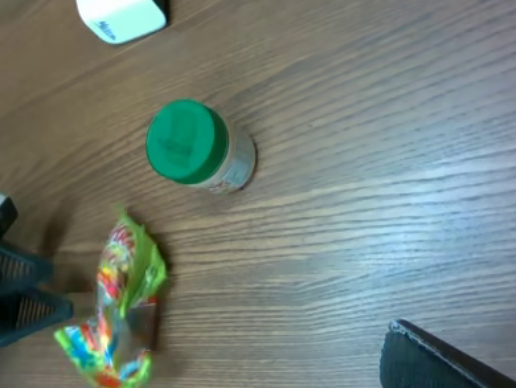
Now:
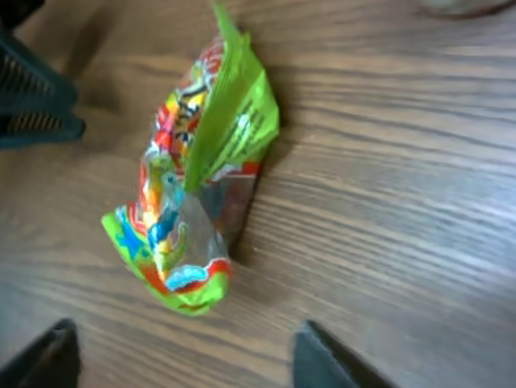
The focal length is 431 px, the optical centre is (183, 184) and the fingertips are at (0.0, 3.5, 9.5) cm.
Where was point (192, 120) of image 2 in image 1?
[123, 279]
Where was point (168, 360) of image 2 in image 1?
out of view
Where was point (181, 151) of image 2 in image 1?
[119, 296]
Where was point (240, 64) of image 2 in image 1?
[143, 243]
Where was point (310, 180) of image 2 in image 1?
[190, 293]
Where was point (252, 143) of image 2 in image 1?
[152, 286]
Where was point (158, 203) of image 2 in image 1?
[109, 330]
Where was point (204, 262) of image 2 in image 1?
[136, 357]
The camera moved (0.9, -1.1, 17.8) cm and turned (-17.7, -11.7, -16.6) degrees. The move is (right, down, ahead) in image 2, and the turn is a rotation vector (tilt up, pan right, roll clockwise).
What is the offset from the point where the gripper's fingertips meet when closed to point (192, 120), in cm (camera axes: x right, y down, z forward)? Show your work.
In image 1: (123, 279)
Lens distortion: small
With the camera's turn undone = (123, 279) rotated by (17.7, 11.7, 16.6) degrees = (206, 137)
Disparity in y = 137 - 120 = 17 px
Pixels from centre = 137 - 184 = -47 px
Depth = (focal length * move down - pixels from centre * move ahead) / disparity = (431 * (-1.1) - (-47) * 17.8) / 17 = (-474.1 - (-836.6)) / 17 = 362.5 / 17 = 21.3 cm
Right of the camera = (x - centre x) * depth / focal length = (192 - 183) * 21.3 / 431 = 0.4 cm
Down from the camera = (y - centre y) * depth / focal length = (120 - 184) * 21.3 / 431 = -3.2 cm
Offset = (right, down, depth) - fingertips = (0.4, -3.2, 21.3) - (0.0, 3.5, 9.5) = (0.4, -6.7, 11.8) cm
If I closed now, would that point be between the fingertips? no
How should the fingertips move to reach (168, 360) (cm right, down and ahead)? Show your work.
In image 1: out of view, so can't triangulate
Depth ~ 28.7 cm
Right of the camera = (x - centre x) * depth / focal length = (168 - 183) * 28.7 / 431 = -1.0 cm
Down from the camera = (y - centre y) * depth / focal length = (360 - 184) * 28.7 / 431 = 11.7 cm
Offset = (right, down, depth) - fingertips = (-1.0, 11.7, 28.7) - (0.0, 3.5, 9.5) = (-1.0, 8.2, 19.2) cm
If I closed now, would that point be between the fingertips? no
